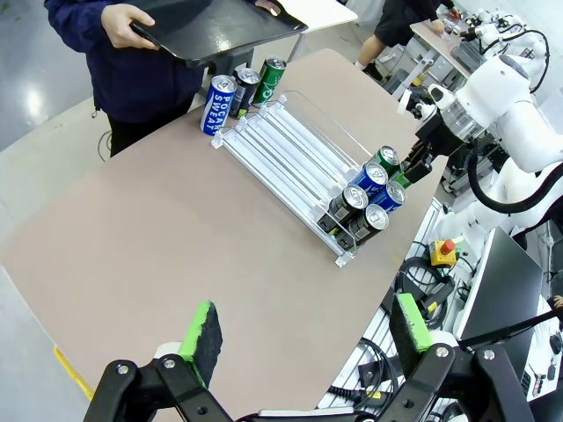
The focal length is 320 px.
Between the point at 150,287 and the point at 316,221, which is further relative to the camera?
the point at 316,221

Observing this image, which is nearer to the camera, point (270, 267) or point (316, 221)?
point (270, 267)

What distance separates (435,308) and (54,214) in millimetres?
949

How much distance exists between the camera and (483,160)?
7.234 ft

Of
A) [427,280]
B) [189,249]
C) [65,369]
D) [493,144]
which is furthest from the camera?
[493,144]

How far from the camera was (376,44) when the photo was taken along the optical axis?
218.2 centimetres

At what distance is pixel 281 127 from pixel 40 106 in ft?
5.566

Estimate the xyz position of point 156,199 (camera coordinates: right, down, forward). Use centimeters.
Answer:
(-23.2, -3.0, 56.0)

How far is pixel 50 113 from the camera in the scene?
1.482 m

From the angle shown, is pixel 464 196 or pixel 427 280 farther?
pixel 464 196

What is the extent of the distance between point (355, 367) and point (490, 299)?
1.774ft

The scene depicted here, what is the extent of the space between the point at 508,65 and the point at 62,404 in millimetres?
1787

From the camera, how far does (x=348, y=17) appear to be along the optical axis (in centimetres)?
134.3

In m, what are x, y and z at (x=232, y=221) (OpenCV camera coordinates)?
(-0.092, 0.011, 0.598)

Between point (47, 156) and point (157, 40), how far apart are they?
4.485ft

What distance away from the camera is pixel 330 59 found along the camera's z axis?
3.342ft

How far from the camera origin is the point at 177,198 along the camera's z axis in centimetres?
57.7

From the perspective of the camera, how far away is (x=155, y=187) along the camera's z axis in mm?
569

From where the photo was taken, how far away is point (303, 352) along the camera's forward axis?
53.0 centimetres

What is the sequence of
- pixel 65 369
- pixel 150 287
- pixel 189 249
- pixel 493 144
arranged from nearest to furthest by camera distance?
pixel 150 287 → pixel 189 249 → pixel 65 369 → pixel 493 144

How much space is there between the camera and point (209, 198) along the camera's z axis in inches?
23.69

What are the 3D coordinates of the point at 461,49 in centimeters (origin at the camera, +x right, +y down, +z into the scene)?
(125.4, -115.4, 176.0)

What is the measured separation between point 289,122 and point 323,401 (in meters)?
0.668
